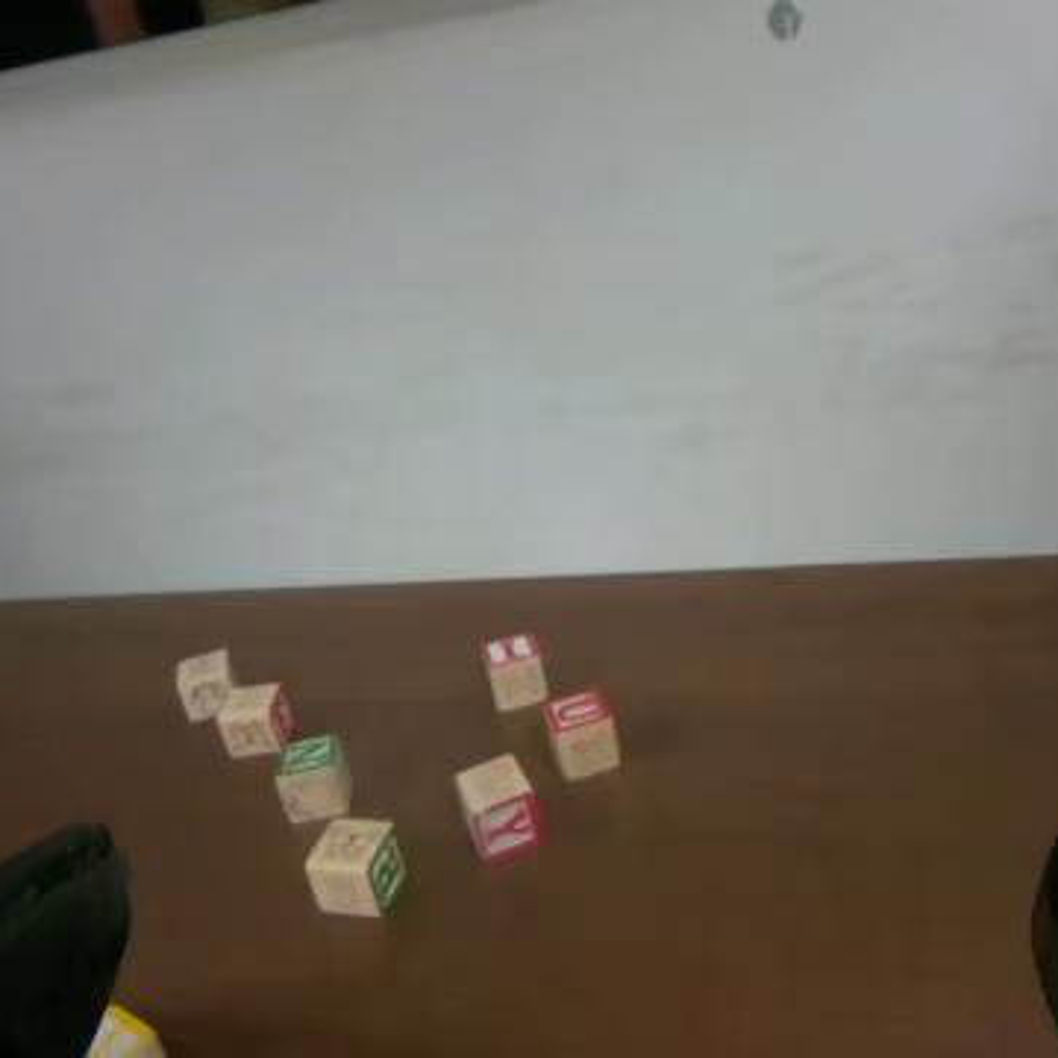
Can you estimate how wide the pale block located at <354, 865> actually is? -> 4.2 centimetres
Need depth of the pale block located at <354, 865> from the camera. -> 40.7 centimetres
